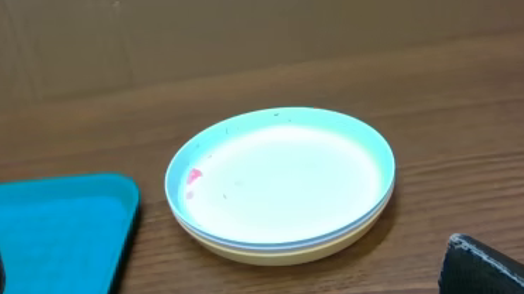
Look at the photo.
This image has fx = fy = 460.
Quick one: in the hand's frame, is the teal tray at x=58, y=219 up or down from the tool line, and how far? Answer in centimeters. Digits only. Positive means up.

-20.2

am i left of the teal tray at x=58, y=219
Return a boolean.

false

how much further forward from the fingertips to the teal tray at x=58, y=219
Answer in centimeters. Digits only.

24.9

